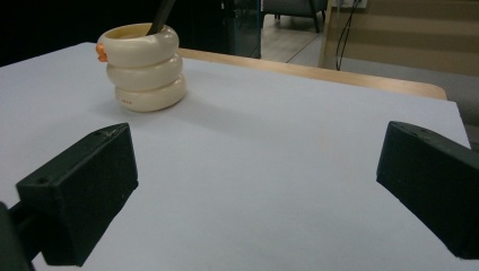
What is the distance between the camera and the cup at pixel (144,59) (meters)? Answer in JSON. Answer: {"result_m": 0.298}
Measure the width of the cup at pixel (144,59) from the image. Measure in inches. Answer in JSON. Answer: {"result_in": 3.7}
